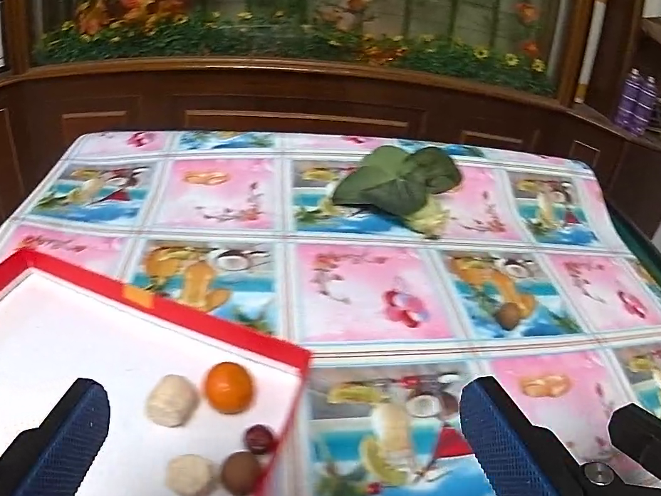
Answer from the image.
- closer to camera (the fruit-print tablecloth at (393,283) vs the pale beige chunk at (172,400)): the pale beige chunk
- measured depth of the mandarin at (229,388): 28 centimeters
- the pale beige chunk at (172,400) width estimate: 3 centimeters
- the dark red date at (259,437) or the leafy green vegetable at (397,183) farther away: the leafy green vegetable
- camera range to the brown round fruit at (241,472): 24 centimeters
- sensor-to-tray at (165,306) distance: 34 centimeters
